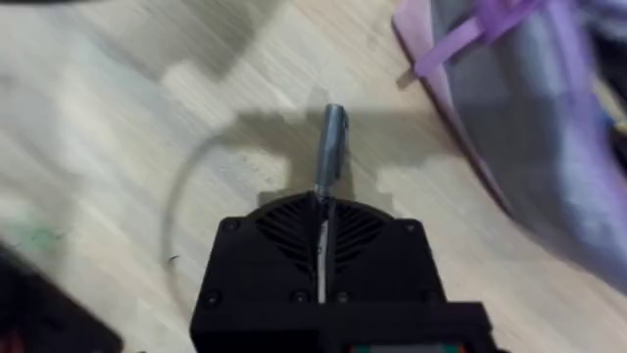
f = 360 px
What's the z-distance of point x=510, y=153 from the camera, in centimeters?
Point x=510, y=153 sits about 17.8 cm away.
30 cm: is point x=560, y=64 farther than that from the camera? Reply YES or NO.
NO
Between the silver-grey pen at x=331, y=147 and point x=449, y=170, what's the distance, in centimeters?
Looks like 8.8 cm.
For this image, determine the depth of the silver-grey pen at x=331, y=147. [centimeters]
Estimated at 20.1 cm.
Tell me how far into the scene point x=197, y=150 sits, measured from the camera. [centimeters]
Looks like 23.0 cm.
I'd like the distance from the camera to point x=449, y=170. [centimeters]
Close to 23.6 cm.
